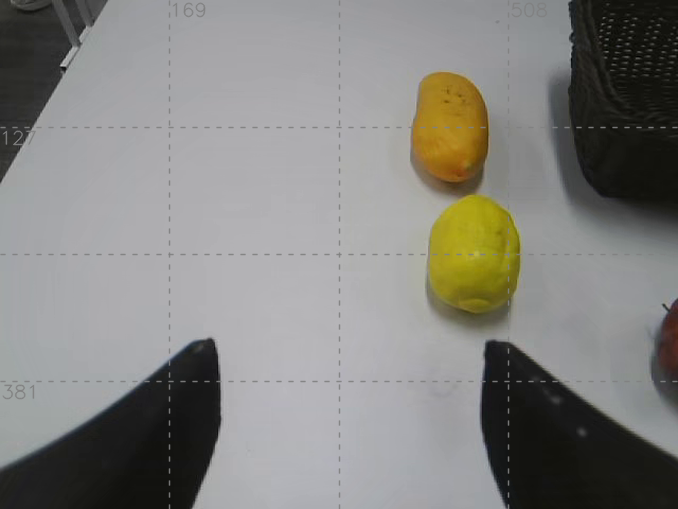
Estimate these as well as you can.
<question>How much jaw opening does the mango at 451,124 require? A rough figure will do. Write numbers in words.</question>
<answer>seven centimetres</answer>
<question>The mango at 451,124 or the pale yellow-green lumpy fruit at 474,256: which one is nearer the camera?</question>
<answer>the pale yellow-green lumpy fruit</answer>
